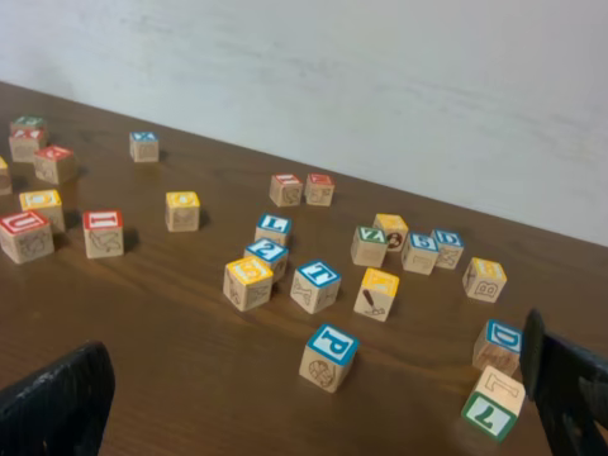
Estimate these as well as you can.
Distance of the spot at pixel (446, 39) from the lens? Reply in plain English. Estimated at 512 mm.
i need the depth for the spot at pixel (199, 69)
Reply in plain English. Estimated at 606 mm.
How far away from the viewer does the spot at pixel (603, 300) sit? Reply in plain English. Maybe 462 mm.
Say the depth of the spot at pixel (153, 193). Reply in plain English. It's about 480 mm away.
Tell me how far into the scene the spot at pixel (476, 227) sits, measured from the camera. Reply in plain English. 561 mm or so.
Estimate the camera's range to the spot at pixel (193, 380). Reply in plain English. 282 mm, roughly.
What distance is the spot at pixel (80, 48) from the camera at? Reply in plain English. Depth: 637 mm.
